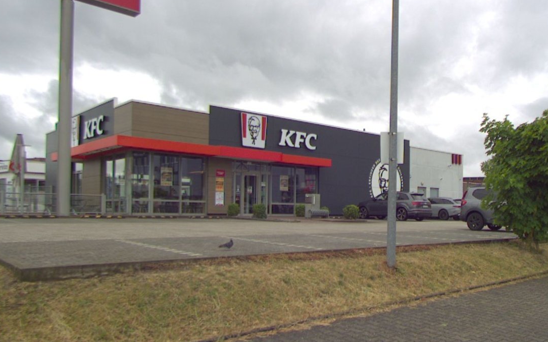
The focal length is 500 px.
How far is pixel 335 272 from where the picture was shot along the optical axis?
7184 mm

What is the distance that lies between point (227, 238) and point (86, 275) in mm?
5180

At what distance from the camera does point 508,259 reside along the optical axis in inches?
390

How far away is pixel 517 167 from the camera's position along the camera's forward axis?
417 inches

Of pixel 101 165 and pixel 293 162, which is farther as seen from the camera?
pixel 293 162

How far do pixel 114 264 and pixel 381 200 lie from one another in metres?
25.3

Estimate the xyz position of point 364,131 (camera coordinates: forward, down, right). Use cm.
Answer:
(3391, -255, 622)

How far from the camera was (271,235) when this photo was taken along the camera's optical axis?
1194cm

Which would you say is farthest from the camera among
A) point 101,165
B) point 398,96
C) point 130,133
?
point 101,165

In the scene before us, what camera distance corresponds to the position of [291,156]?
2846cm

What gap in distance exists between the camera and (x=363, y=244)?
9930 millimetres

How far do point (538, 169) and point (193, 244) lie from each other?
7169mm

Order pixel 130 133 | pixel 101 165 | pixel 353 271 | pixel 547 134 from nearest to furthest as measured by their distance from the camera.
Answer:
pixel 353 271
pixel 547 134
pixel 130 133
pixel 101 165

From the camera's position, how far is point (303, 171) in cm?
3496

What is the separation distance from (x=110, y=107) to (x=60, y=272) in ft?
71.9

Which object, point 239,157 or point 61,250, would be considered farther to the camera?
point 239,157

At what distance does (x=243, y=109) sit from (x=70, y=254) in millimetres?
20916

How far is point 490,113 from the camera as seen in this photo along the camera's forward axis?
37.0 ft

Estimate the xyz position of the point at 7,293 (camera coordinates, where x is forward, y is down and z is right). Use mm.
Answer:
(5071, 1160, -2582)

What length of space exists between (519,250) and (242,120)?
62.8 feet

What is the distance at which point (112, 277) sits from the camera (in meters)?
5.66

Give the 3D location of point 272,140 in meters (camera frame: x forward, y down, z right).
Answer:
(29.02, -1.65, -0.03)

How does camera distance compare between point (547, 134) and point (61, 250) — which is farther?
point (547, 134)
